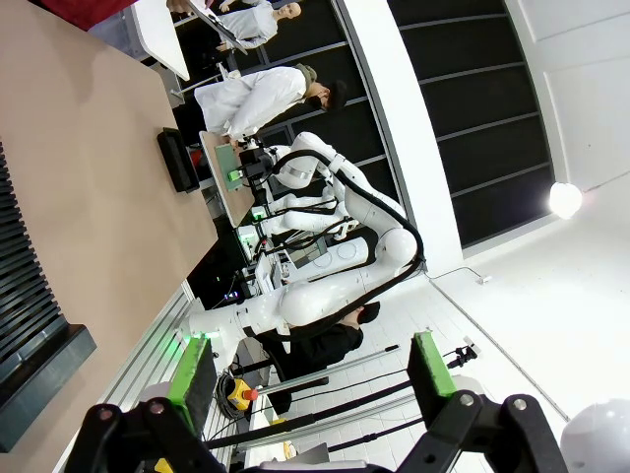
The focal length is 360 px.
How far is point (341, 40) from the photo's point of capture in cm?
447.4

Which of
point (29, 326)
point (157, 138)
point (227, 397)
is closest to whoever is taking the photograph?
point (29, 326)

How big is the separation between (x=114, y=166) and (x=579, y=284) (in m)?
4.720

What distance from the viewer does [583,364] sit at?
8.272 feet

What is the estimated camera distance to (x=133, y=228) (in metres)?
0.597

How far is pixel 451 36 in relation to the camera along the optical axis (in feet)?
14.691

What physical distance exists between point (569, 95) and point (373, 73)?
2975mm

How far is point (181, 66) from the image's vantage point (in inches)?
53.72

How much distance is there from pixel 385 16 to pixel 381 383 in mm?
4644

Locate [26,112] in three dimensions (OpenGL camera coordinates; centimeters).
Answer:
(-38.4, 17.1, -34.0)

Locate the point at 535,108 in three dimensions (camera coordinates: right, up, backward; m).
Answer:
(3.686, 2.212, -4.864)

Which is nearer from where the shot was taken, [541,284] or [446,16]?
[541,284]

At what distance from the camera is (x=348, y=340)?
248.7cm

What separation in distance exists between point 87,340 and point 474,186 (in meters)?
5.658

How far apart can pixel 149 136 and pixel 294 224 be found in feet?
4.638

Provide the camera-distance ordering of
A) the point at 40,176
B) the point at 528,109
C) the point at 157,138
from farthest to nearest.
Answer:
the point at 528,109, the point at 157,138, the point at 40,176

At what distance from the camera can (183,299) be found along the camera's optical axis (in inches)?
40.80

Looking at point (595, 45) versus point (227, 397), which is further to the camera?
point (595, 45)

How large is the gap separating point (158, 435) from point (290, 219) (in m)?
2.080

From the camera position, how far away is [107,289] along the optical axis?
45.7cm

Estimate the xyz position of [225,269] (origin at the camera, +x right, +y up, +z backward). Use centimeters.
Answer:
(-60.6, -18.9, -238.0)

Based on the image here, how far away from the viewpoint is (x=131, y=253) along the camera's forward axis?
56.1cm

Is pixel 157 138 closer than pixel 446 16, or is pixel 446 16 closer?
pixel 157 138
